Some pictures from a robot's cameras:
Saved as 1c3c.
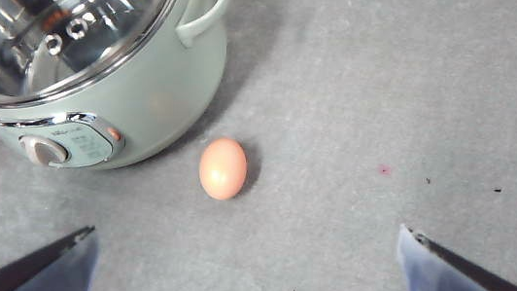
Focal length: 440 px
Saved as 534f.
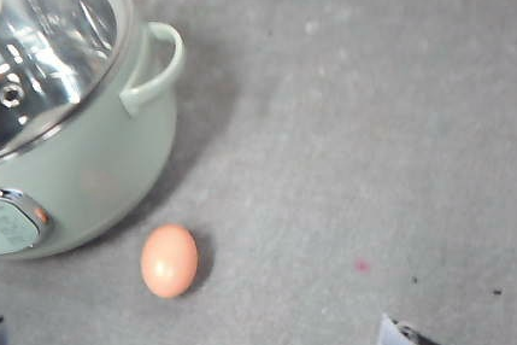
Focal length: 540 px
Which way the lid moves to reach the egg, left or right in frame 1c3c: right.
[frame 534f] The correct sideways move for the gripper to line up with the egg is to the left.
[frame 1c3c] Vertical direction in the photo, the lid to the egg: down.
